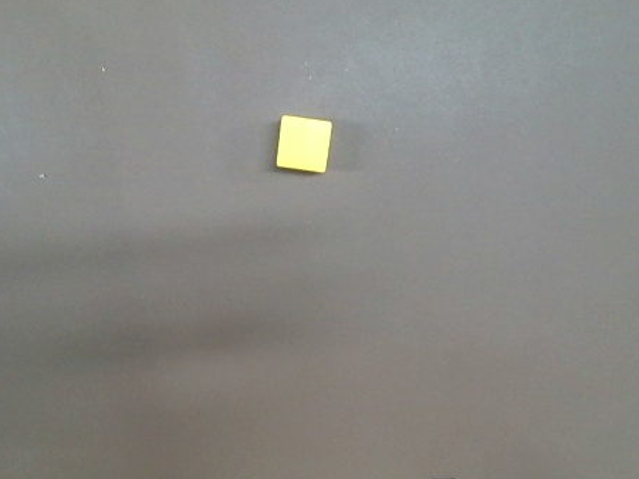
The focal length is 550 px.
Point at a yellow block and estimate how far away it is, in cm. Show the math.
Pixel: (304, 144)
Endpoints: (300, 170), (307, 118)
Size in the image = √((307 - 300)² + (170 - 118)²) = 52 px
Physical size ≈ 5.2 cm
Distance from the camera = focal length × physical size / size in the image = 550 × 5.2 / 52 = 55.0 cm
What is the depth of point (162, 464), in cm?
69.5
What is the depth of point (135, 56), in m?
0.568
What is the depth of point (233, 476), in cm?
69.9
